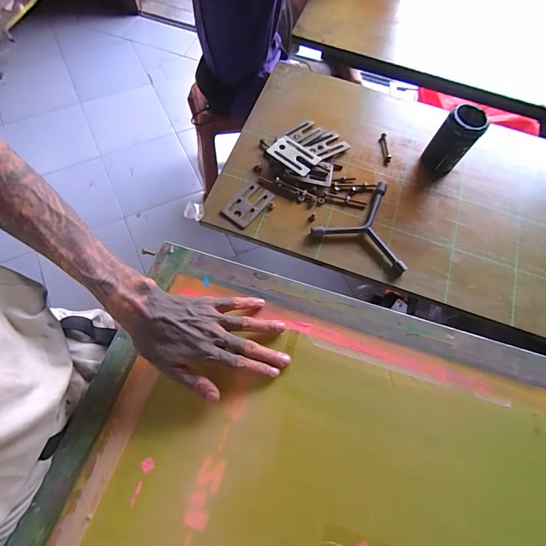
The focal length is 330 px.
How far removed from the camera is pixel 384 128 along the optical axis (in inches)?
24.35

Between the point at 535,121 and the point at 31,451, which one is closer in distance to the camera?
the point at 31,451

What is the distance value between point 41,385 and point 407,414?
394 millimetres

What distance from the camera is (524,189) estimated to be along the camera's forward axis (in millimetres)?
577

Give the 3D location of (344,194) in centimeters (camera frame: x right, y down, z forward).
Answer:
(11.8, -13.1, 55.3)

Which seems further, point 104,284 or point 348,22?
point 348,22

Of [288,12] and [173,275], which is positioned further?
[288,12]

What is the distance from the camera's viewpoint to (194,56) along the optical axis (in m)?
1.86

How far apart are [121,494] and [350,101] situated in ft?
2.32

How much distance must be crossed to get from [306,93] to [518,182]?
41.6 cm

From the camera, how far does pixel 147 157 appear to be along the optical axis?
1.67 metres

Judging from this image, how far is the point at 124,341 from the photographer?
43.0 centimetres

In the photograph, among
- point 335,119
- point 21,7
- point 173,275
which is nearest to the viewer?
point 173,275

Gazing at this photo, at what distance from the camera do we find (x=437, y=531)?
34.2 centimetres

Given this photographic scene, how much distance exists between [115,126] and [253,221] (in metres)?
1.59

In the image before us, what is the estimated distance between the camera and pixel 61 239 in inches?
13.72

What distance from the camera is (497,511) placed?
35.0cm

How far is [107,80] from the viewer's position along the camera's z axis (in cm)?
177.7

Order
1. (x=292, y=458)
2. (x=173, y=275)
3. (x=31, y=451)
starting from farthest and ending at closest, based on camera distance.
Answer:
(x=173, y=275), (x=292, y=458), (x=31, y=451)

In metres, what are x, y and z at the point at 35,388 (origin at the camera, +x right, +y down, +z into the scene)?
(-0.227, 0.111, 0.318)

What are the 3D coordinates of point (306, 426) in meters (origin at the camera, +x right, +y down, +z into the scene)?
(0.040, 0.180, 0.391)

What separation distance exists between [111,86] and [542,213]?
2.01 meters

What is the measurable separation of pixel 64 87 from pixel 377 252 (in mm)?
1988
